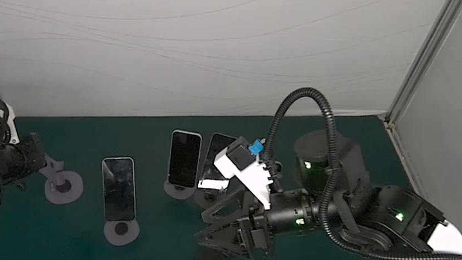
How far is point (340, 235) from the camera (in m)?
0.472
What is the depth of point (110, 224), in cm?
100.3
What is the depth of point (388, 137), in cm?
122.4
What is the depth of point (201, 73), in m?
1.149
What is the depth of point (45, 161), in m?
0.714
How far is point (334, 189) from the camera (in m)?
0.466
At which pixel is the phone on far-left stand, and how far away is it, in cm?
(119, 180), 93.5 cm
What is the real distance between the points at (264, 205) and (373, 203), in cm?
12.7
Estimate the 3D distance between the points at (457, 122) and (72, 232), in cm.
97.5
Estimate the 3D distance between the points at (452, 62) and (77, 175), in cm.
95.7
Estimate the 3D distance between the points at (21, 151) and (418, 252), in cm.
59.8
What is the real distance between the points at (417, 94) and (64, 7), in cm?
99.9
